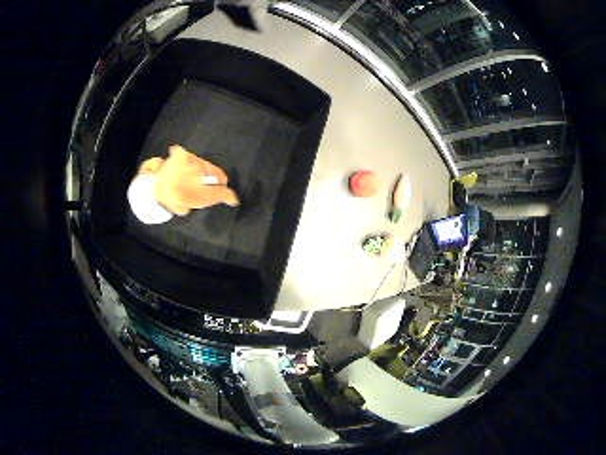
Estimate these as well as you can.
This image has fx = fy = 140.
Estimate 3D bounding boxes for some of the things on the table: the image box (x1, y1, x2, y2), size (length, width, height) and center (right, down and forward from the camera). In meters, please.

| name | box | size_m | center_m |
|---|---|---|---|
| red apple | [348, 171, 379, 197] | [0.068, 0.062, 0.066] | [0.163, -0.119, 0.361] |

